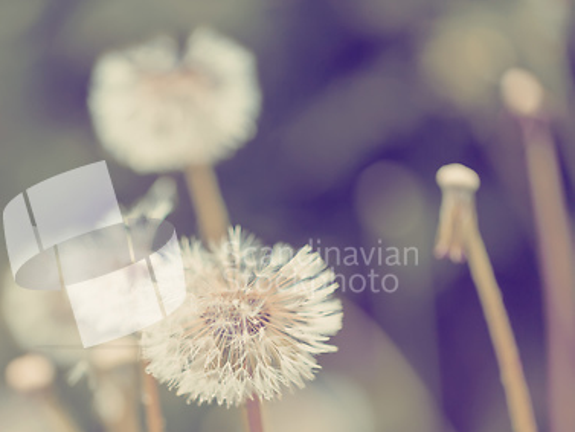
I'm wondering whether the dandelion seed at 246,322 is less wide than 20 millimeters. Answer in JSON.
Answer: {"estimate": false}
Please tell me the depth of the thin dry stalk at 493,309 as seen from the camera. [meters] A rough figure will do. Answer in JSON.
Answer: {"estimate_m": 0.19}
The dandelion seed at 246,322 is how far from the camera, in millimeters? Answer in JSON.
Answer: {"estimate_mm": 184}
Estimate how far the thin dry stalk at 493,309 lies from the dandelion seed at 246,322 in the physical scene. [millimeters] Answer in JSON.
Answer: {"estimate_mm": 52}
